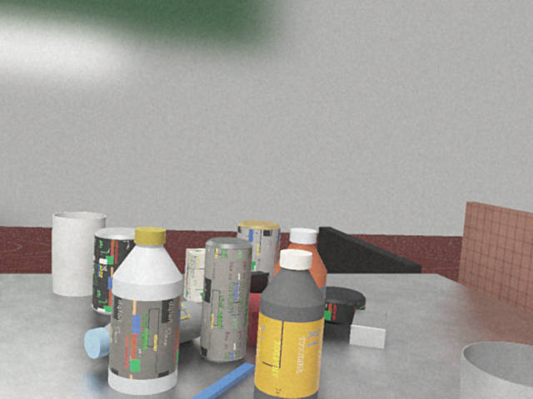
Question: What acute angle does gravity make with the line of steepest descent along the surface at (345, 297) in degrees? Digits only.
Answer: 89

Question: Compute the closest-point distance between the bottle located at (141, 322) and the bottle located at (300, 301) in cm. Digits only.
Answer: 8.0

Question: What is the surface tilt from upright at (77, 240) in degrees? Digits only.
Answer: 1

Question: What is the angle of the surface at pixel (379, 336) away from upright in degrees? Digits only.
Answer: 0

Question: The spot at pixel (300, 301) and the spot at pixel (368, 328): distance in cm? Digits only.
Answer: 23.0

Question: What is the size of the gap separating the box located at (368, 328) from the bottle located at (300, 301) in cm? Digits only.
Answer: 15.6

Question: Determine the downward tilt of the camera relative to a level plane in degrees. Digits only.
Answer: 6

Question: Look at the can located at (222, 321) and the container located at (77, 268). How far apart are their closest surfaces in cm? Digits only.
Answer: 26.7

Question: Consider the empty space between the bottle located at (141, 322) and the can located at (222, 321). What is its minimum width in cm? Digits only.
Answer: 4.9

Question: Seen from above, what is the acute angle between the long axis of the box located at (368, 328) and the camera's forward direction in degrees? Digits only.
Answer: 12

